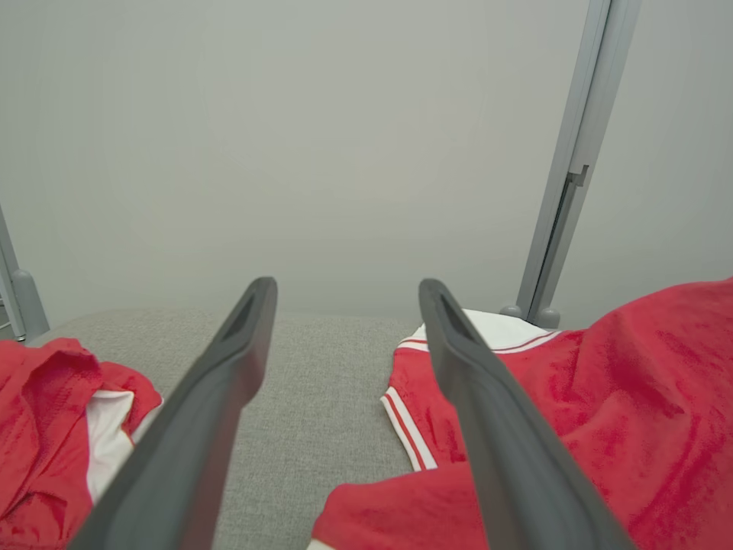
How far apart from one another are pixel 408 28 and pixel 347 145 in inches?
7.29

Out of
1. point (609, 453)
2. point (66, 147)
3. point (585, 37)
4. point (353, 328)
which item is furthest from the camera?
point (66, 147)

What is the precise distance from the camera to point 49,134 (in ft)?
1.95

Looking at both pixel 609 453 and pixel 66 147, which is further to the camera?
pixel 66 147

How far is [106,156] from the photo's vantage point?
60.9 cm

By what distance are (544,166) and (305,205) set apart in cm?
39.3

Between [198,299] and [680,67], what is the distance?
2.879 ft

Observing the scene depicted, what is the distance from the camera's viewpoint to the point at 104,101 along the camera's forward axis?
1.878ft

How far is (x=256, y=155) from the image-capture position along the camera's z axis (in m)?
0.60

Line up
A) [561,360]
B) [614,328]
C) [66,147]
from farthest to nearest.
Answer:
[66,147], [561,360], [614,328]

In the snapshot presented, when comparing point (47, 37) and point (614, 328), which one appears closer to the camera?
point (614, 328)

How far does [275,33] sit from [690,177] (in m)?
0.69

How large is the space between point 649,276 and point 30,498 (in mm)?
837

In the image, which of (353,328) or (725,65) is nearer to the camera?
(353,328)

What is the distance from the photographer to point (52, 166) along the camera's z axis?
2.027 ft

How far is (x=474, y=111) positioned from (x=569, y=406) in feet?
1.50

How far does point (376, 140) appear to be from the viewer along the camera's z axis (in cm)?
58.7

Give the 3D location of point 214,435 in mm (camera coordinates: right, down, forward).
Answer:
(-27, 28, 65)

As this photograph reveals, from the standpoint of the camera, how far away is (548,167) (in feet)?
1.96

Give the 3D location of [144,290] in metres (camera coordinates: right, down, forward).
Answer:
(-0.430, 0.031, 0.715)

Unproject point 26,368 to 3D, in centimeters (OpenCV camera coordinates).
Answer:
(-19.0, 5.3, 20.1)

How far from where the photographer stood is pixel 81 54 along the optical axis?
544 millimetres

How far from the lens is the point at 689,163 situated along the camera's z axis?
0.58 m
